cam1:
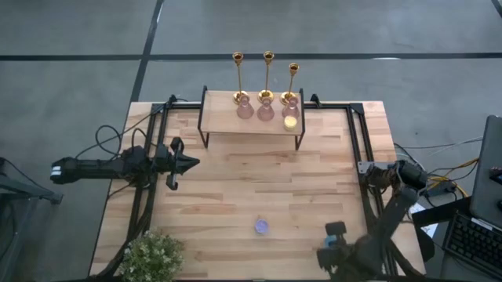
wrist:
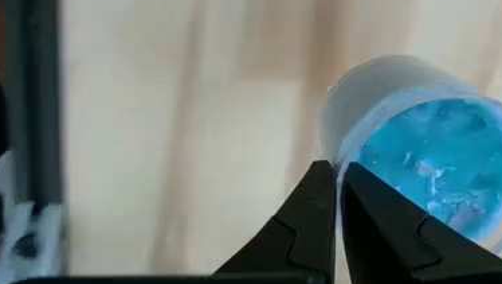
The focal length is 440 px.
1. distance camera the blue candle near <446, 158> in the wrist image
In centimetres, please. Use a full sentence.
The blue candle near <446, 158> in the wrist image lies at roughly 12 cm from the camera.
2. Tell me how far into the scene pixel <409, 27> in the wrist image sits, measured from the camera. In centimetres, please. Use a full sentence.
Along the camera's viewing axis, pixel <409, 27> in the wrist image is 18 cm out.
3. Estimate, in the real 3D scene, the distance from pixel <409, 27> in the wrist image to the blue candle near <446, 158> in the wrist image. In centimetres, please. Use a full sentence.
distance from pixel <409, 27> in the wrist image to the blue candle near <446, 158> in the wrist image is roughly 8 cm
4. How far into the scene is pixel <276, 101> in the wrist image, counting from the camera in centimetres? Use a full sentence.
Relative to the camera, pixel <276, 101> in the wrist image sits at a depth of 19 cm.
